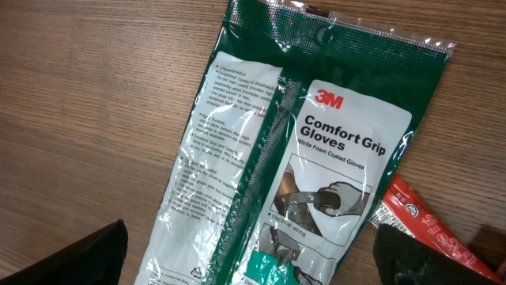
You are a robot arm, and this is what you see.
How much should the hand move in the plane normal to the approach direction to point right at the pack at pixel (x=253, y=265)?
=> right by 0.002 meters, down by 0.068 meters
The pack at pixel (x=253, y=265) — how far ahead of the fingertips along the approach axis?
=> 0.044 meters
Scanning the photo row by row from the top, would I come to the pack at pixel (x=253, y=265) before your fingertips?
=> no
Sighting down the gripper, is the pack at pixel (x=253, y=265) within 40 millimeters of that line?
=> no
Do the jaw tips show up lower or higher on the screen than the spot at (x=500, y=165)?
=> lower
